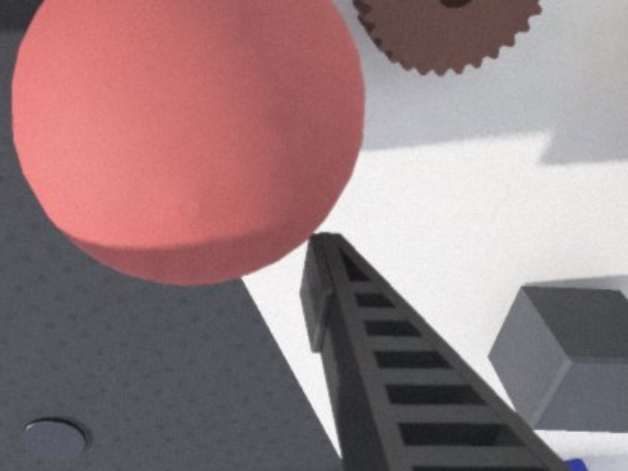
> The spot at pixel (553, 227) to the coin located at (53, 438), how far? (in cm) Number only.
18.2
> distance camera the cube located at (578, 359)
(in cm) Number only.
18.3
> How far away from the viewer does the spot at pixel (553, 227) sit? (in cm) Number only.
19.5
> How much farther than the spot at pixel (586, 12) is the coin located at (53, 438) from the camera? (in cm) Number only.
6.1
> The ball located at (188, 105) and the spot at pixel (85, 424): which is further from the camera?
spot at pixel (85, 424)
